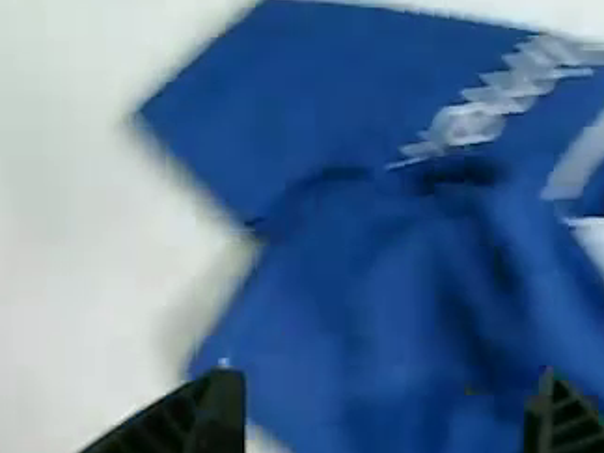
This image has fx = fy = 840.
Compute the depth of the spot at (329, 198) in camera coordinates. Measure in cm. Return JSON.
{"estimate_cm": 29.8}
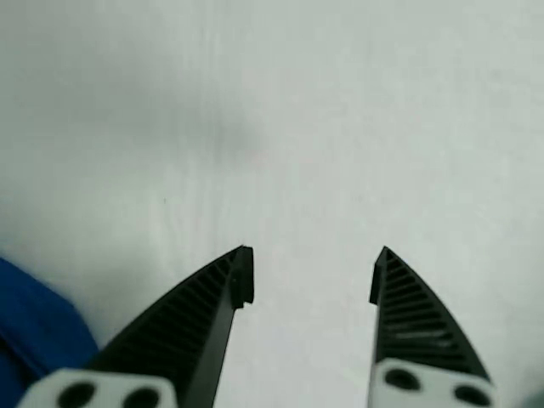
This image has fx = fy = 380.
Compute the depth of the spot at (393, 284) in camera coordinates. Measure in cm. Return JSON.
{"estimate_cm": 10.7}
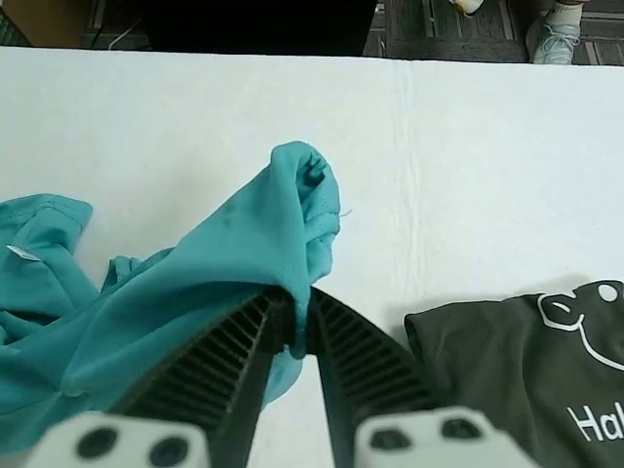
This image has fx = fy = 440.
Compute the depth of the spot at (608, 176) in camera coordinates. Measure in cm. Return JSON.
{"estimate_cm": 32.8}
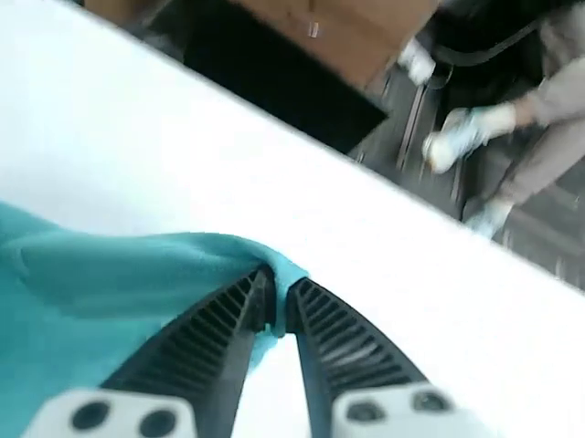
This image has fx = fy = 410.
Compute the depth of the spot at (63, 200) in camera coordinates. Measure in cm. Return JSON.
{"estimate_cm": 29.4}
